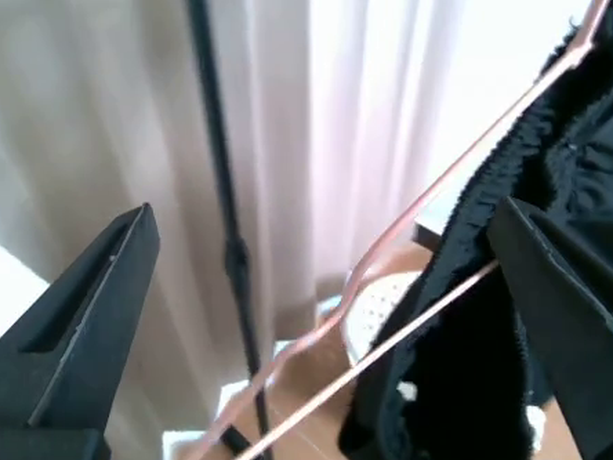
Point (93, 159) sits 55 cm from the camera.
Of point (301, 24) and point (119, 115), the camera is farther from point (301, 24).
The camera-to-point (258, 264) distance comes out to 97 cm.
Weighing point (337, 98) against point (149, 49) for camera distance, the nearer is point (149, 49).
